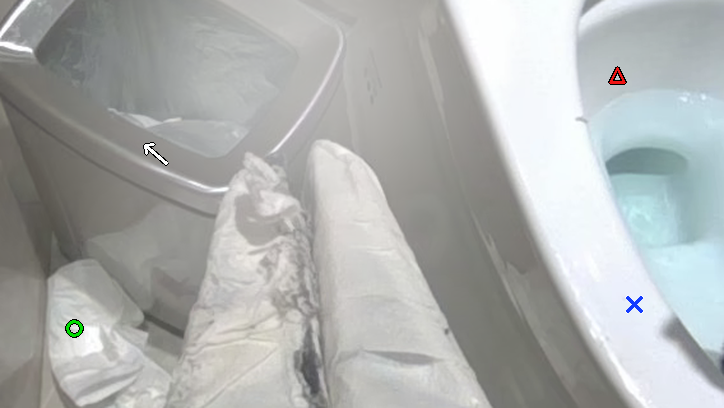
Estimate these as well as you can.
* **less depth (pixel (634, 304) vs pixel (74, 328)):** pixel (634, 304)
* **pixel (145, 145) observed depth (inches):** 22.1
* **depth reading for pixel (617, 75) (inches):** 23.0
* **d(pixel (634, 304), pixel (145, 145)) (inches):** 13.0
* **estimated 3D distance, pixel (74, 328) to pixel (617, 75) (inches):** 21.1
